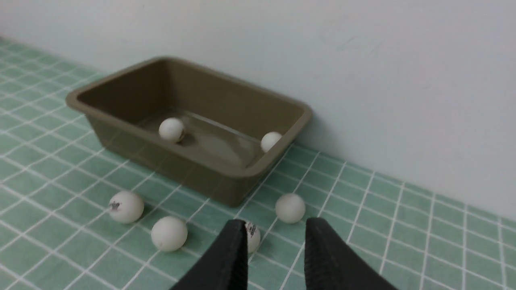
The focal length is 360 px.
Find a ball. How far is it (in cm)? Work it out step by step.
Position in the image: (253, 237)
Edges: (252, 222), (255, 251)
Span in the image = √((255 − 252)² + (251 − 222)²) = 29 px
Real span ≈ 3.3 cm
Depth = focal length × real span / span in the image = 360 × 3.3 / 29 = 41.0 cm
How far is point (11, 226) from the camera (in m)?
0.432
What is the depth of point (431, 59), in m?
0.488
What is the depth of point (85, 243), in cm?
42.5
